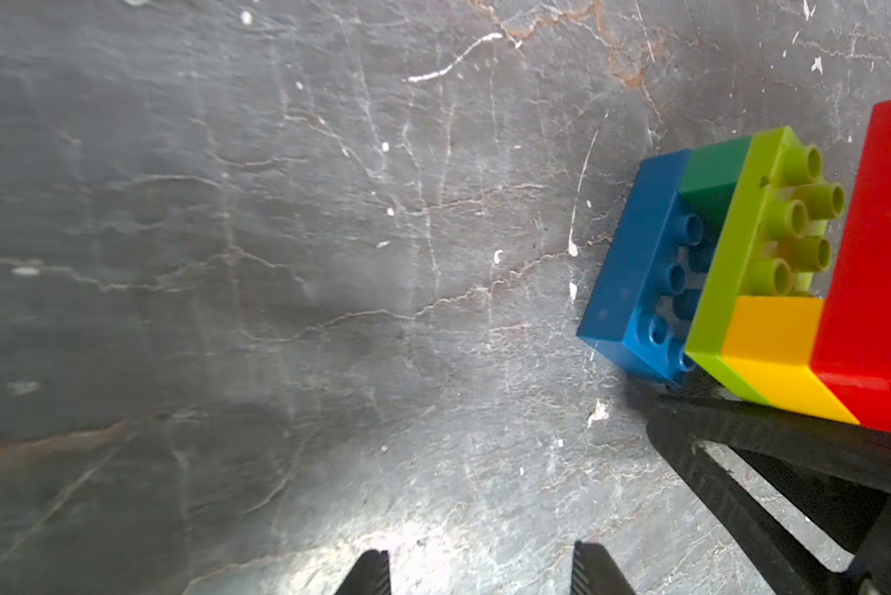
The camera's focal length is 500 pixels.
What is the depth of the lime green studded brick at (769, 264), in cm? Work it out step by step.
Real size: about 2.8 cm
Edges: (717, 248), (812, 277)
Size in the image = sqrt((812 - 717)^2 + (277 - 248)^2) = 99 px
Depth = focal length * real size / size in the image = 500 * 2.8 / 99 = 14.1 cm
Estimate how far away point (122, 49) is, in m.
0.093
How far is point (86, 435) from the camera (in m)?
0.091
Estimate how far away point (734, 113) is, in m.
0.201
